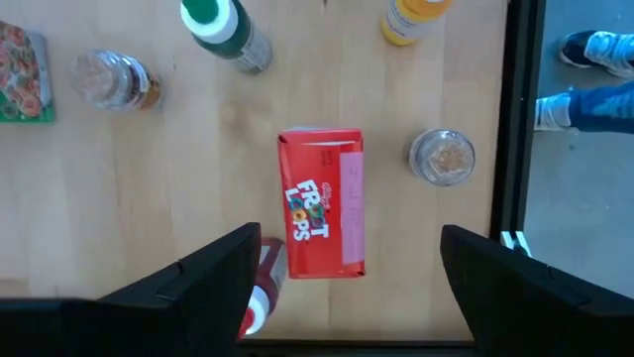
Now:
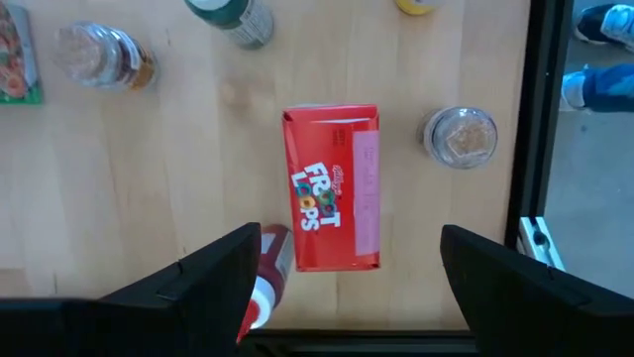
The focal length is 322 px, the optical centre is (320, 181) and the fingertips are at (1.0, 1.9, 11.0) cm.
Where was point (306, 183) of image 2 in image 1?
[298, 198]
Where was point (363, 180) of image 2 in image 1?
[348, 196]
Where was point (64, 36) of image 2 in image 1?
[82, 63]
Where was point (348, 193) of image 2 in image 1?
[335, 207]
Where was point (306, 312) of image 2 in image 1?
[299, 322]
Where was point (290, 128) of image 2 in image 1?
[284, 148]
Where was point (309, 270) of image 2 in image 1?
[301, 277]
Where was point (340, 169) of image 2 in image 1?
[328, 186]
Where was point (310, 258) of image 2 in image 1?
[302, 266]
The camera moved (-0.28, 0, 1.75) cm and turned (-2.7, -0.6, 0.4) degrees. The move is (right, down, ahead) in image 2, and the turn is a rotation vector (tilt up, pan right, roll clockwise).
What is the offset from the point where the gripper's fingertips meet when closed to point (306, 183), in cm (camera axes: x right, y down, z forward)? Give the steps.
Same point in image 1: (298, 198)
Lens distortion: small
Corrected for the turn = (298, 198) rotated by (2.7, 0.6, -0.4) degrees = (301, 183)
Disparity in x = 301 - 306 = -5 px, too small to triangulate
Depth ≈ 13.7 cm
Right of the camera = (x - centre x) * depth / focal length = (306 - 320) * 13.7 / 322 = -0.6 cm
Down from the camera = (y - centre y) * depth / focal length = (183 - 181) * 13.7 / 322 = 0.1 cm
Offset = (right, down, depth) - fingertips = (-0.6, 0.1, 13.7) - (1.0, 1.9, 11.0) = (-1.6, -1.8, 2.7) cm
If I closed now, would that point be between the fingertips? no
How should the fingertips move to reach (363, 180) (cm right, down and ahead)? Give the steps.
Same point in image 1: (348, 196)
Lens distortion: small, but there's too little parallax to triangulate reliably
Depth ≈ 13.6 cm
Right of the camera = (x - centre x) * depth / focal length = (363 - 320) * 13.6 / 322 = 1.8 cm
Down from the camera = (y - centre y) * depth / focal length = (180 - 181) * 13.6 / 322 = 0.0 cm
Offset = (right, down, depth) - fingertips = (1.8, 0.0, 13.6) - (1.0, 1.9, 11.0) = (0.8, -1.9, 2.6) cm
If I closed now, would that point be between the fingertips? no
